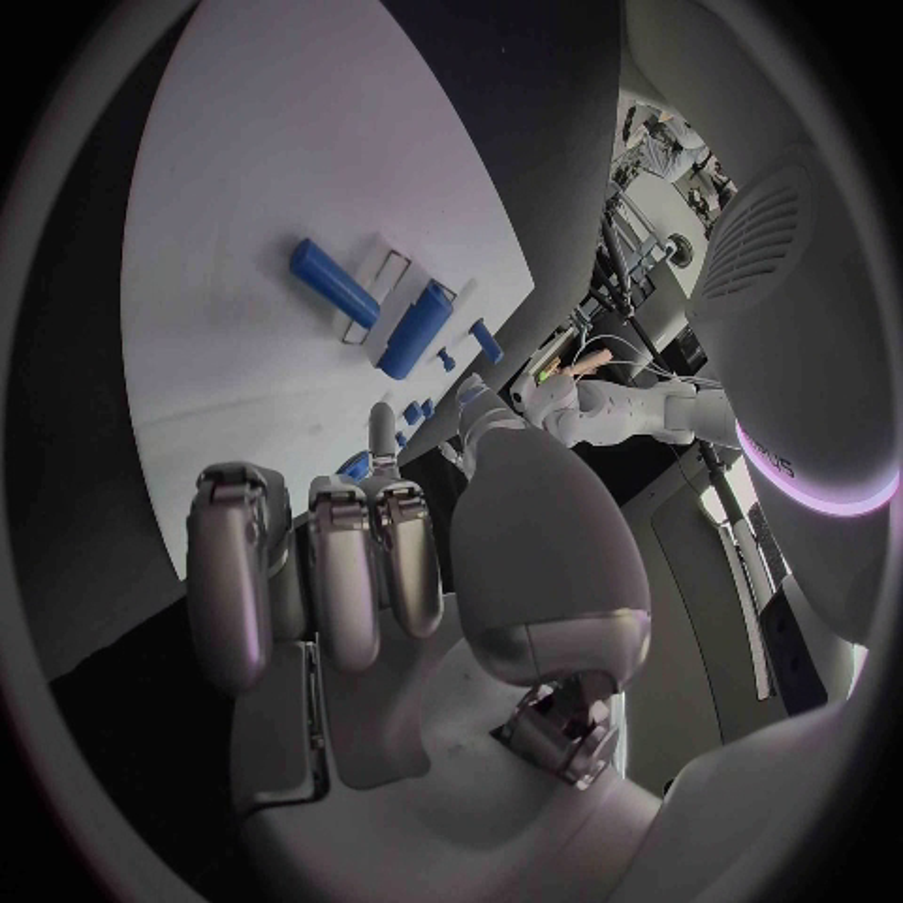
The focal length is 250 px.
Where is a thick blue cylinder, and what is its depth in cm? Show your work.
Location: (422, 324)
Endpoints: (402, 321), (429, 341)
Apparent span = √((429 − 402)² + (341 − 321)²) = 34 px
Physical span ≈ 2.2 cm
Depth = focal length × physical span / apparent span = 250 × 2.2 / 34 = 16.2 cm
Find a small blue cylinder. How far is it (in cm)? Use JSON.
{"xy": [311, 264], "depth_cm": 8.6}
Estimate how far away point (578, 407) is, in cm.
47.3
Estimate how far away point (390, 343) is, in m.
0.17
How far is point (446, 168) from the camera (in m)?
0.11
